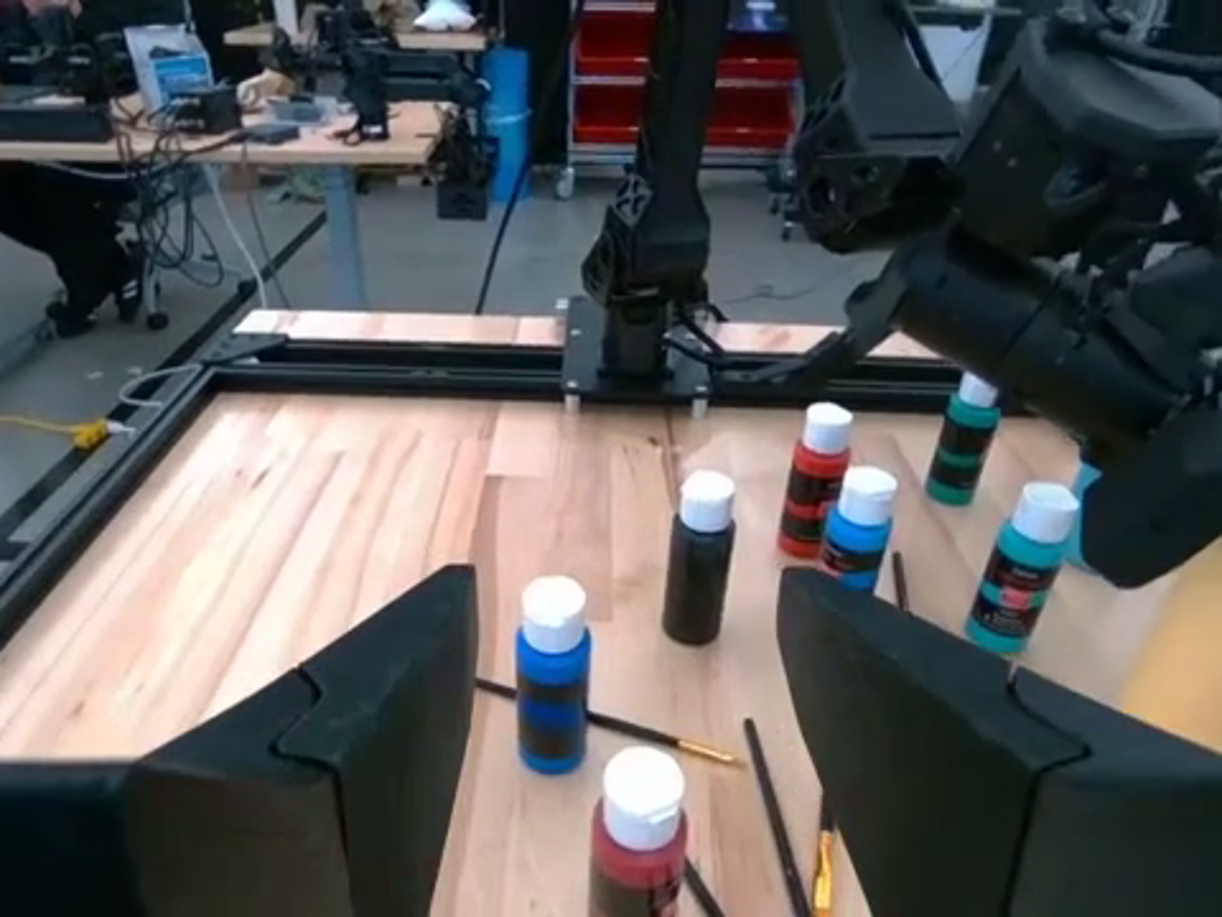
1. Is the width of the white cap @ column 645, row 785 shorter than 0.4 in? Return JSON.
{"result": false}
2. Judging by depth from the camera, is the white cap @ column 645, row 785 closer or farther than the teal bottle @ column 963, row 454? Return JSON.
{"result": "closer"}
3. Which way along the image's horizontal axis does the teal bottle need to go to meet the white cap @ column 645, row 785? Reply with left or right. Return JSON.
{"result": "left"}
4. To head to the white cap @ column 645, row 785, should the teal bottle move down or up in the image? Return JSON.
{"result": "down"}
